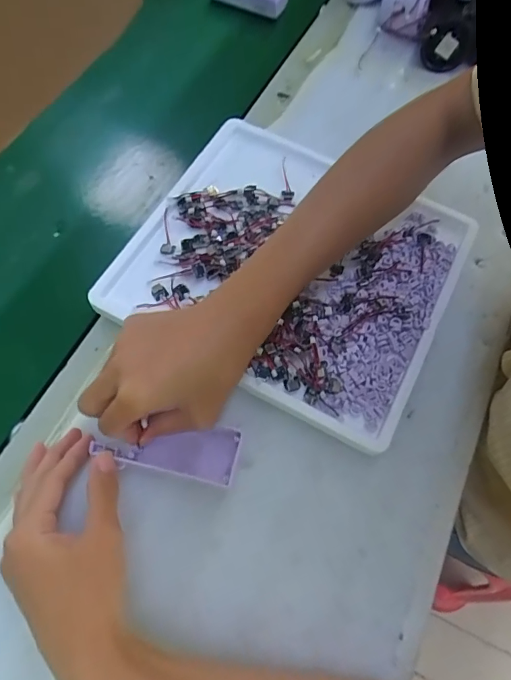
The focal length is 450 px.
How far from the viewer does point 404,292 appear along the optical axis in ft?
1.278

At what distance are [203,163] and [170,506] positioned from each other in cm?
32.2

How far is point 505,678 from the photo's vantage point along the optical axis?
91.7 centimetres

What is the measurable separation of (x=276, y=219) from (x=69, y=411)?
246 mm

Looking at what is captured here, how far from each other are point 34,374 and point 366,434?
0.313 metres

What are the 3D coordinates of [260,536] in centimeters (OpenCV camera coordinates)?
(0.4, 14.4, 33.2)

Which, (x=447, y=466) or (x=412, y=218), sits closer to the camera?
(x=447, y=466)

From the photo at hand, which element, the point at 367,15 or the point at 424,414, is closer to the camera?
the point at 424,414

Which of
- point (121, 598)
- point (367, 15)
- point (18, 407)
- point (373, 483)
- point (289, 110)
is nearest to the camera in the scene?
point (121, 598)

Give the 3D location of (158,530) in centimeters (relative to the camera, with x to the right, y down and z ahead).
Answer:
(-7.0, 13.8, 33.0)

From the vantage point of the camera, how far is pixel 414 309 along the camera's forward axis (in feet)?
1.258

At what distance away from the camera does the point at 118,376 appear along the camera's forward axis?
27.7 centimetres

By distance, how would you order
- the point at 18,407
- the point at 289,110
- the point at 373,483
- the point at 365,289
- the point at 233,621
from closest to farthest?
the point at 233,621
the point at 373,483
the point at 365,289
the point at 18,407
the point at 289,110

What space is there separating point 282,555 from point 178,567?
0.074 metres

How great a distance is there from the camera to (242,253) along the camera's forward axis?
0.405 m

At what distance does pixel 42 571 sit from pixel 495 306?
410 mm

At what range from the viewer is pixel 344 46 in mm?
556

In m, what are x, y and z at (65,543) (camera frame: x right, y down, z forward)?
(-0.111, 0.119, 0.265)

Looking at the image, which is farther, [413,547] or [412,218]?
[412,218]

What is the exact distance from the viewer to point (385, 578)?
317 mm

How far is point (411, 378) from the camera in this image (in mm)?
364

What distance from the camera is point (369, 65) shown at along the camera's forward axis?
0.540 m

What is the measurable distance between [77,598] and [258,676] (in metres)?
0.115
